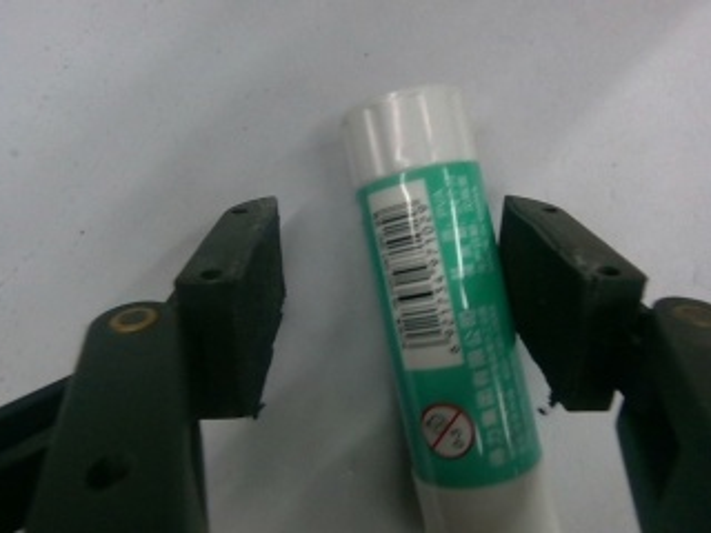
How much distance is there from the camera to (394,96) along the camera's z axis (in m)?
0.085

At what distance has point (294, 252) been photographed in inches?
4.25

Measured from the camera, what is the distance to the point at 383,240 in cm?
8.8

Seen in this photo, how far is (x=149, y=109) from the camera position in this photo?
0.107 m

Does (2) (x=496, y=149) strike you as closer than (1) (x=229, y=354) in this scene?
No

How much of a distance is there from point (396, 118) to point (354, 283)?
0.039 meters

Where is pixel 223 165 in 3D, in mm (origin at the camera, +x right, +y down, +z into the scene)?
(-29, -22, 107)

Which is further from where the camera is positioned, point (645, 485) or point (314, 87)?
point (314, 87)

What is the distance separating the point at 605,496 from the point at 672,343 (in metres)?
0.068

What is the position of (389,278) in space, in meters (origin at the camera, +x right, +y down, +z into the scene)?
(0.006, 0.002, 0.089)

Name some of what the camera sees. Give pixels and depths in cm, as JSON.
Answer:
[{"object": "green glue stick", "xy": [447, 300], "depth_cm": 8.4}]

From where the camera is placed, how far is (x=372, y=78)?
108mm

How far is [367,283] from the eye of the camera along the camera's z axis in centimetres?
10.9

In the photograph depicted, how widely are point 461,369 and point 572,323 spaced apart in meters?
0.021

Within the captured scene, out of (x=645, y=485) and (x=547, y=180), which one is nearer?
(x=645, y=485)

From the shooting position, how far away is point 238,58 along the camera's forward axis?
10.8 centimetres

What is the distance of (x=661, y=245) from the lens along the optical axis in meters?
0.111

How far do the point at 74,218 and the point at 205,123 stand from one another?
36 millimetres
